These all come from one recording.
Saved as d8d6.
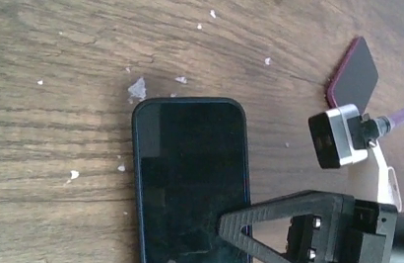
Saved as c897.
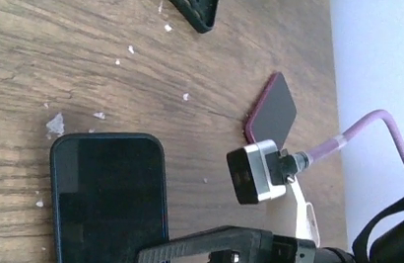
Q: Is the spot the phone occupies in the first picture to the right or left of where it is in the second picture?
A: right
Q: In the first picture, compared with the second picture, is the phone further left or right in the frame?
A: right
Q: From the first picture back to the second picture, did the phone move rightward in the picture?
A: no
